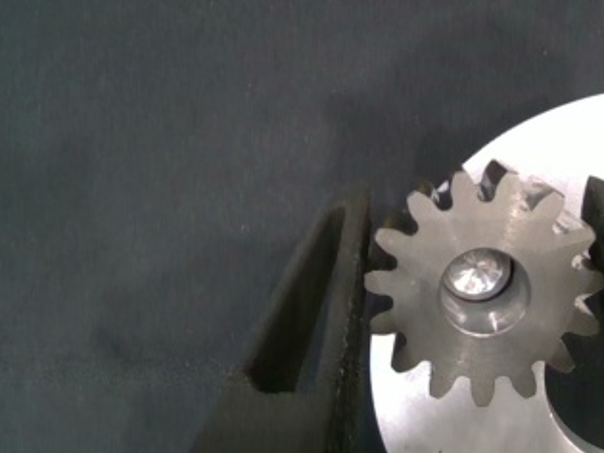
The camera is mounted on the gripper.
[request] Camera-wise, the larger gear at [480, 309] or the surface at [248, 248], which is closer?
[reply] larger gear at [480, 309]
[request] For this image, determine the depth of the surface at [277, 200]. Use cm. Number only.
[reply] 16.7
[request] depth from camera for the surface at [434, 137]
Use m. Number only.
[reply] 0.152
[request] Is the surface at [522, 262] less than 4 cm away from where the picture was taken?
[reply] No
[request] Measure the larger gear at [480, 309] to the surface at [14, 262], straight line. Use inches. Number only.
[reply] 5.5
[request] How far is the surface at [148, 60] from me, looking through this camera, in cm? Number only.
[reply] 17.1
